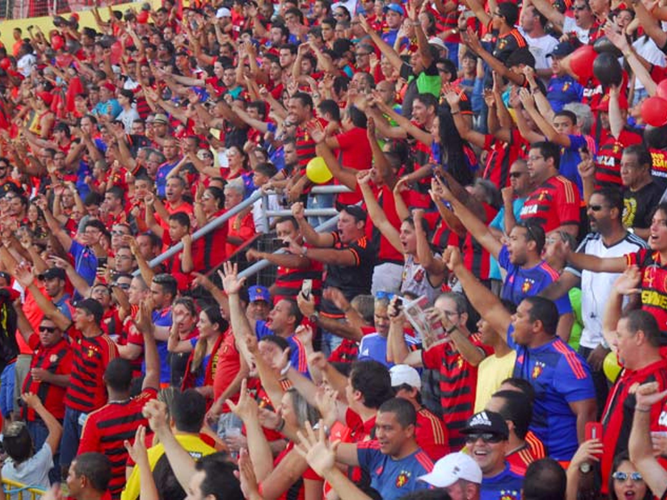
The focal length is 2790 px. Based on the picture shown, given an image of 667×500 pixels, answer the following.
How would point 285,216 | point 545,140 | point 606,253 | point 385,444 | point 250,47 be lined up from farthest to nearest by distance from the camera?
point 250,47 → point 285,216 → point 545,140 → point 606,253 → point 385,444

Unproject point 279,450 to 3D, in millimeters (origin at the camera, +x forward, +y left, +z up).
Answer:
(15637, 305, -1124)

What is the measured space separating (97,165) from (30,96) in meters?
10.2

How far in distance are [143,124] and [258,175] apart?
1069 cm

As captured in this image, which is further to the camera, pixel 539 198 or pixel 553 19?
pixel 553 19

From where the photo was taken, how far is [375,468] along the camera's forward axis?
13475 mm

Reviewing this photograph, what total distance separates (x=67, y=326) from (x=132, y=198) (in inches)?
318

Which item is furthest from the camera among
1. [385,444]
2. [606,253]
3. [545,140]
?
[545,140]

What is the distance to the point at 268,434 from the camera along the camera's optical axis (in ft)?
52.8

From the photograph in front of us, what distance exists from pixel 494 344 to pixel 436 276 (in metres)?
4.12

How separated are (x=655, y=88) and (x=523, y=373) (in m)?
6.05

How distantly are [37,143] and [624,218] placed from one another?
2225 cm

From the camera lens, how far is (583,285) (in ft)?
55.2

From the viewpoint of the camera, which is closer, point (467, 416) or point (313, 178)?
point (467, 416)

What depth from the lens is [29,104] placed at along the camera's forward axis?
43.7 meters

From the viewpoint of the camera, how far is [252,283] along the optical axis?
24165 mm

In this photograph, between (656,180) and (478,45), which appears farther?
(478,45)

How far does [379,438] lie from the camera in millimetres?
13170

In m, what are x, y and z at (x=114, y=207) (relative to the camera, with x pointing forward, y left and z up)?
(30.64, 2.40, 0.47)

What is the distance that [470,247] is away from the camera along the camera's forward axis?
19725mm

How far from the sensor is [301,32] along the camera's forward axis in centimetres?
3576

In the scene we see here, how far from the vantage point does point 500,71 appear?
23.6 metres

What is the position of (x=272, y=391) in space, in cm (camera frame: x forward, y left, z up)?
(1600, 35, -81)
